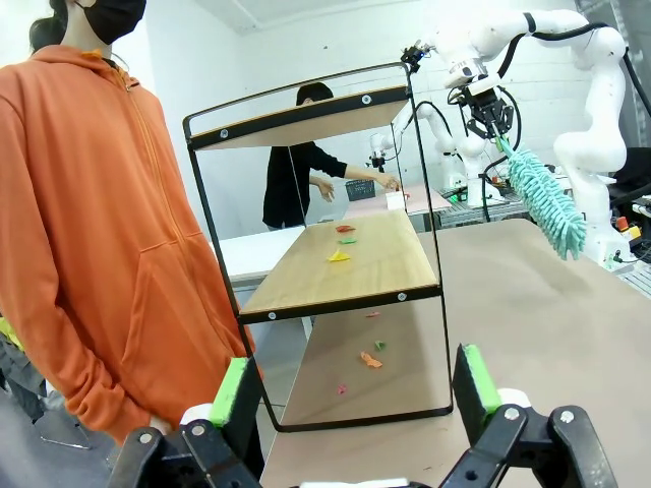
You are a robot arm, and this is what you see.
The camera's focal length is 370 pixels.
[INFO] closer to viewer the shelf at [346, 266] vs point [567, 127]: the shelf at [346, 266]
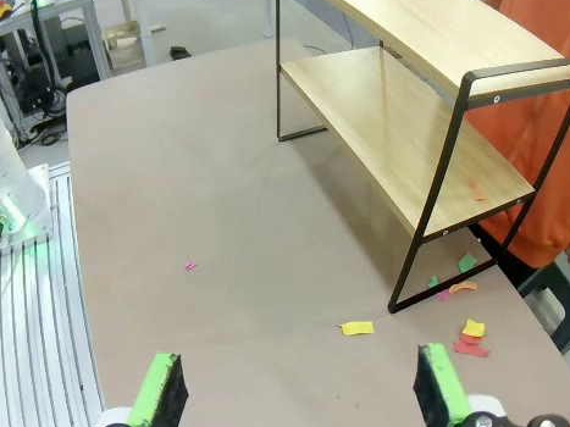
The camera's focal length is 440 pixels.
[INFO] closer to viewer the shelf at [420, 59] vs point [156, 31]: the shelf at [420, 59]
